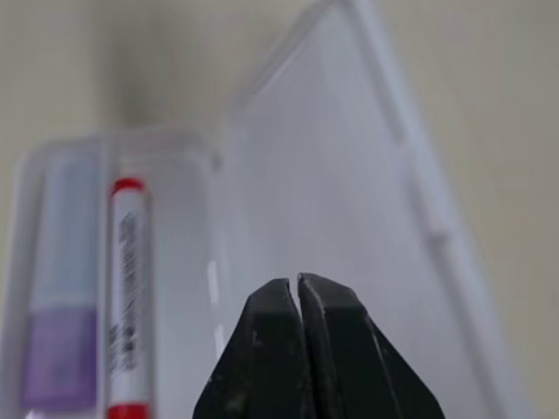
<question>Is the spot at x=3, y=278 less than 36 cm from the camera? Reply YES or NO.</question>
<answer>YES</answer>
<question>Looking at this photo, what's the depth of the spot at x=125, y=349? No need to be exact.</question>
<answer>18 cm</answer>
<question>Is the spot at x=82, y=322 set back farther from the camera than the spot at x=235, y=215? Reply YES or NO.</question>
<answer>NO</answer>
